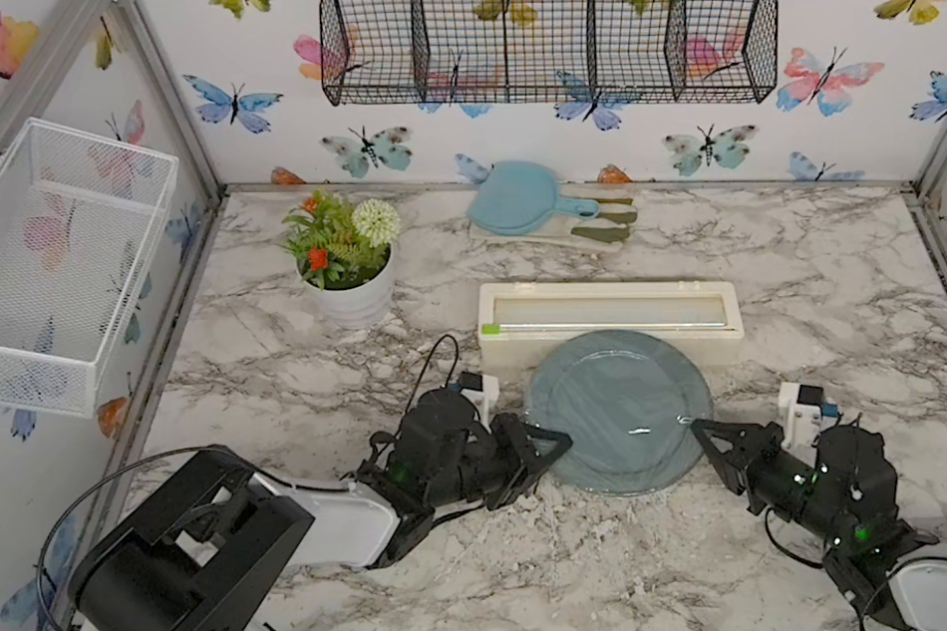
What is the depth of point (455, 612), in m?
0.825
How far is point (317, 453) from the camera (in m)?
0.946
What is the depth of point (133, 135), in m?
1.057
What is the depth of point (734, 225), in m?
1.185
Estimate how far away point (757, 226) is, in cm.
118.3
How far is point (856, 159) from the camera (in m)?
1.232
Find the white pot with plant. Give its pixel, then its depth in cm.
(343, 255), 94.9 cm
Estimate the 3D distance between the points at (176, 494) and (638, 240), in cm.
80.4
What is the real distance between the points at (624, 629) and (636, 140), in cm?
72.0
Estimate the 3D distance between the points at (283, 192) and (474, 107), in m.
0.362
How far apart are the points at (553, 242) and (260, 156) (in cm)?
49.6
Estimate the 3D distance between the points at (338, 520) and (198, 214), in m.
0.841
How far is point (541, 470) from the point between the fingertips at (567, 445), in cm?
7.7
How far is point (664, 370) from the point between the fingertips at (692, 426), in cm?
8.2
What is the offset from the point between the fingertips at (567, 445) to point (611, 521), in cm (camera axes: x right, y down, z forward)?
5.3, 9.5, 1.9
